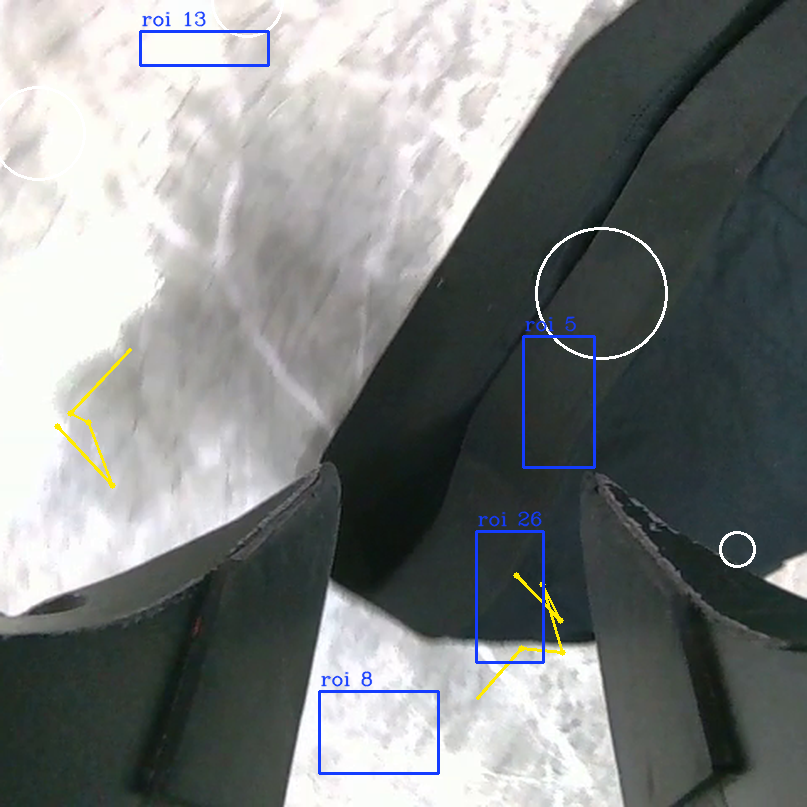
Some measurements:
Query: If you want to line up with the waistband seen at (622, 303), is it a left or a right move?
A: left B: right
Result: B: right
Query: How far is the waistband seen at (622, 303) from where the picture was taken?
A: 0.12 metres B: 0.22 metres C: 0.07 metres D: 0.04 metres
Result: B: 0.22 metres
